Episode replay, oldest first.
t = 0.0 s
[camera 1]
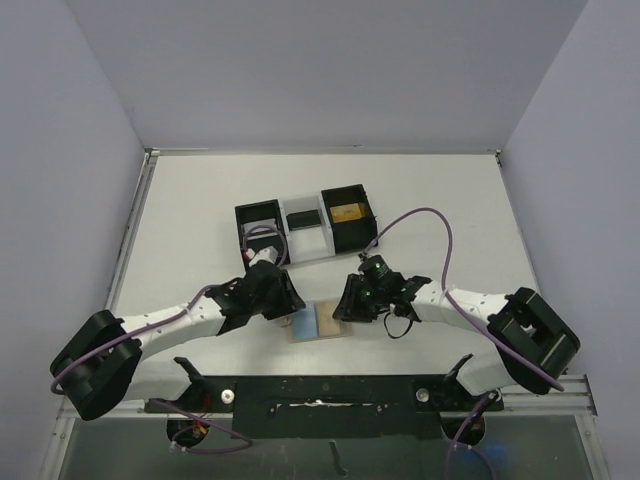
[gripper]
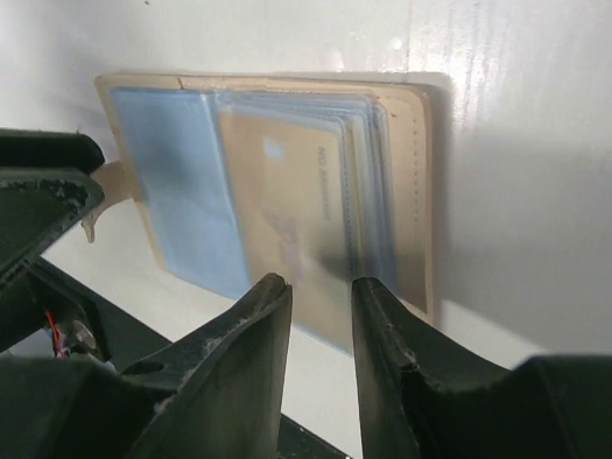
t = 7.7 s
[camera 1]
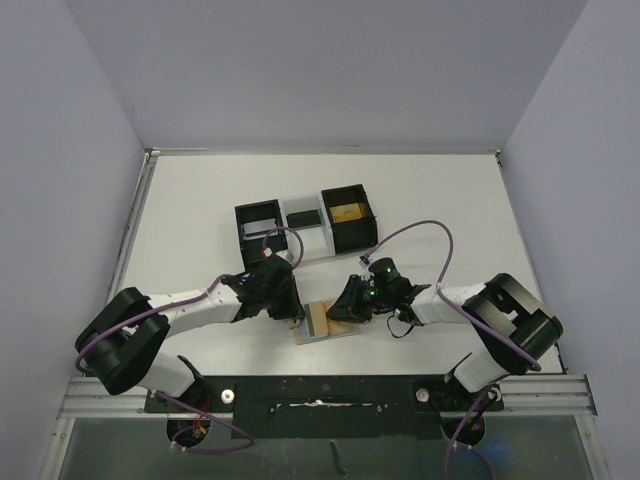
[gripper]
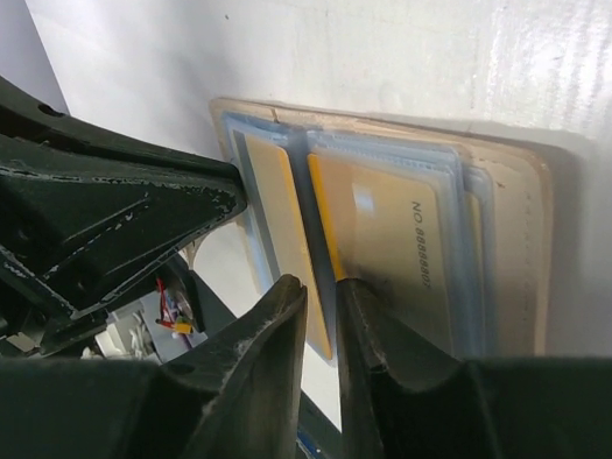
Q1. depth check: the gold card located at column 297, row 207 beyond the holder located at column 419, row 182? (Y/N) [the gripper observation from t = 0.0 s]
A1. Y.

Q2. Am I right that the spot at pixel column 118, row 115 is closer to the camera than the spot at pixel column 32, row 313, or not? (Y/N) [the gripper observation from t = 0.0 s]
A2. Y.

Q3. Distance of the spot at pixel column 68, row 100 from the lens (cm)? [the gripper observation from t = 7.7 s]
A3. 54.8

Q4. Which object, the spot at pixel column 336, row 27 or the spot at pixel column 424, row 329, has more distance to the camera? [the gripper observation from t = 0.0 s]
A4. spot at pixel column 336, row 27

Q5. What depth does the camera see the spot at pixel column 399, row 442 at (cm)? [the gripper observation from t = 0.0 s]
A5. 5.7

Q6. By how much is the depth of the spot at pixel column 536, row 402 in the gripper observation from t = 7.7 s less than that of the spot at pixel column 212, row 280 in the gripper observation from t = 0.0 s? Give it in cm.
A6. 18.3

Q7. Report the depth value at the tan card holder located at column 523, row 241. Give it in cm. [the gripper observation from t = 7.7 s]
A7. 9.4

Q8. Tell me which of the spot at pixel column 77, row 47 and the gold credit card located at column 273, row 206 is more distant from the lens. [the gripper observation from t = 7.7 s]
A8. spot at pixel column 77, row 47

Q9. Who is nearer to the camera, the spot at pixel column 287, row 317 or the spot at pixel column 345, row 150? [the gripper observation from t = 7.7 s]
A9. spot at pixel column 287, row 317

